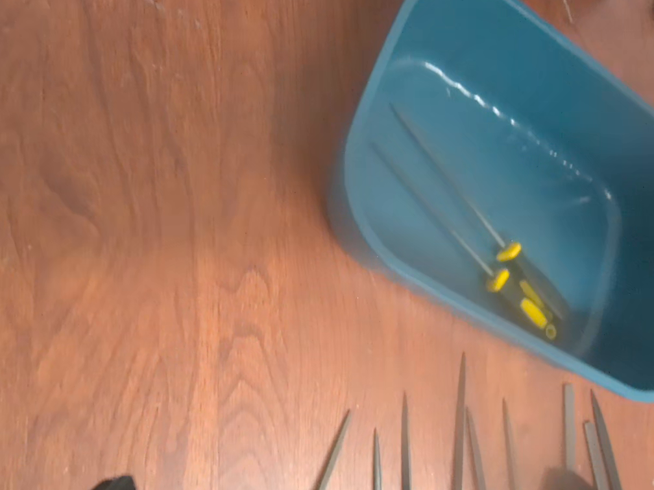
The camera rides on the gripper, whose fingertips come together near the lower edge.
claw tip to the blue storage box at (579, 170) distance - 304mm
